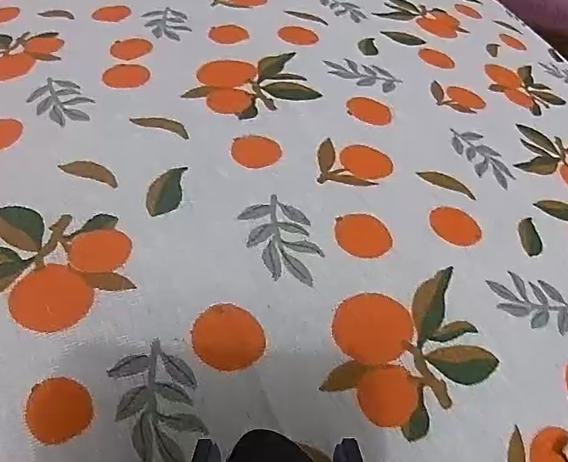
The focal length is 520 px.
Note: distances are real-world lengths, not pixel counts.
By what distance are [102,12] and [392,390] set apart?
0.799ft

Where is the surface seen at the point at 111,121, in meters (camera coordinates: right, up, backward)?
(-0.069, 0.046, -0.201)

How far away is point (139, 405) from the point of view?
13.0 cm

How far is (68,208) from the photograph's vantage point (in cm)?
16.9

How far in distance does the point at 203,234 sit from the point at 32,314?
60 millimetres

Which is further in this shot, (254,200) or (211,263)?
(254,200)

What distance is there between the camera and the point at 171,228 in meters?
0.170

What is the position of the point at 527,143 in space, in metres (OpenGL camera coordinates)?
(0.123, 0.048, -0.244)

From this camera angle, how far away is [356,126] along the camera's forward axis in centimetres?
22.1

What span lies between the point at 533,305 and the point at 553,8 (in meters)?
0.759

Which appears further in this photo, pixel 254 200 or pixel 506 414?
pixel 254 200

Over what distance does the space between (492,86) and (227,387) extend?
230 millimetres

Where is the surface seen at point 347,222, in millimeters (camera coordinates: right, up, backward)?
(22, 3, -184)

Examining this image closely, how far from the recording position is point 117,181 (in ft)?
0.591

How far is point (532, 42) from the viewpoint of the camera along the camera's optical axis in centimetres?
33.8

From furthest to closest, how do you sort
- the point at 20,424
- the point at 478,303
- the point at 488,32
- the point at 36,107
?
1. the point at 488,32
2. the point at 36,107
3. the point at 478,303
4. the point at 20,424

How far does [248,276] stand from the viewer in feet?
0.533

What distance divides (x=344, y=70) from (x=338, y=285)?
0.131 m

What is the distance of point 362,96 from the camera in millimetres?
238

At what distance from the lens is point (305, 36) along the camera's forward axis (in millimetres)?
268

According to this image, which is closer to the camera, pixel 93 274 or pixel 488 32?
pixel 93 274

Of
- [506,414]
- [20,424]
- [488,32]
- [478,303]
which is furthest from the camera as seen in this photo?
[488,32]

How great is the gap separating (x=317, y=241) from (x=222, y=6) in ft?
0.571
